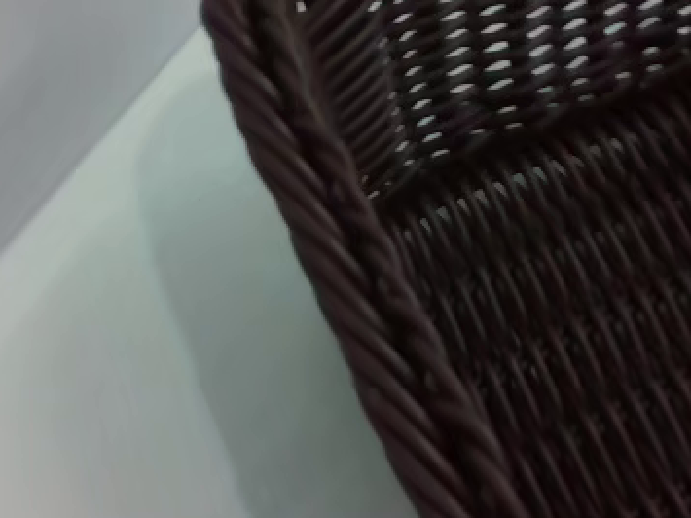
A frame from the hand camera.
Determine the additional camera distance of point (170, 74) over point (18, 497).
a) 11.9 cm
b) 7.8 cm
b
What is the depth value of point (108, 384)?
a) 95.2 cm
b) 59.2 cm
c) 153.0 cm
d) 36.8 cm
d
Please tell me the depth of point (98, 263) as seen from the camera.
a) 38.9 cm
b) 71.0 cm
a
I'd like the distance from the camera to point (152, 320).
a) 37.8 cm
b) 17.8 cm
a
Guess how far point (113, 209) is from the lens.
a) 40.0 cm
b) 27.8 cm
a
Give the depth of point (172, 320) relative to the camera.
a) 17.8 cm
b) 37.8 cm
b
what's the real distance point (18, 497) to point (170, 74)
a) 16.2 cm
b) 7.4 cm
a
